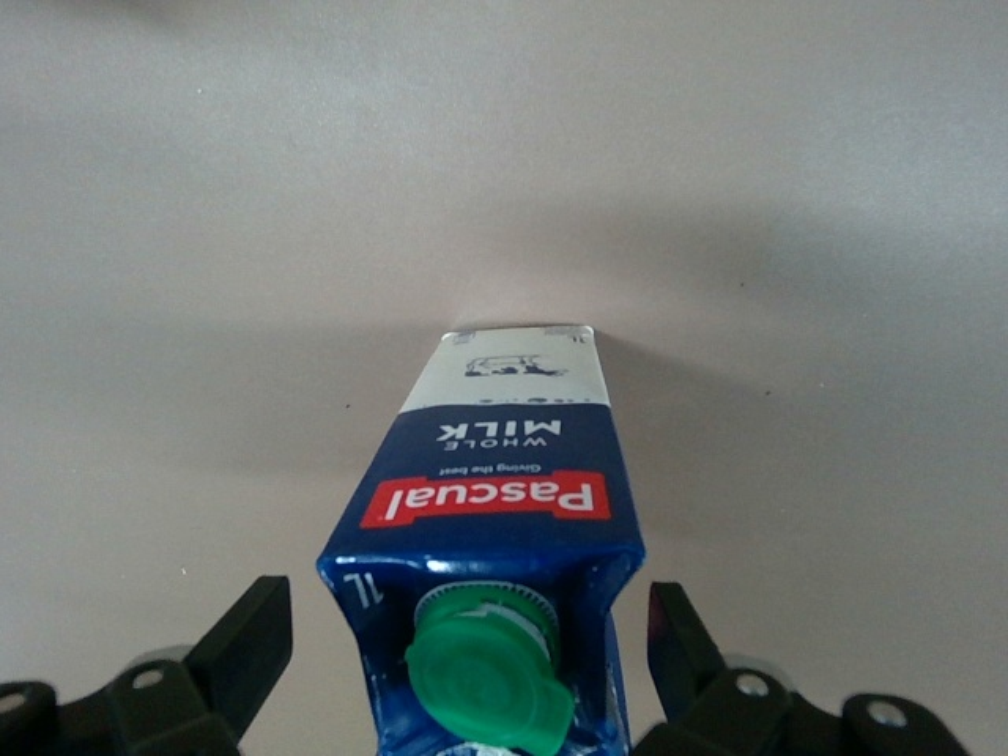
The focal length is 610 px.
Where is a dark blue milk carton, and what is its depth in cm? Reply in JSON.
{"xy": [478, 559], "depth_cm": 11.8}
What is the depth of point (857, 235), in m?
0.281
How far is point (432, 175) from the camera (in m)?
0.281
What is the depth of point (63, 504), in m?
0.348
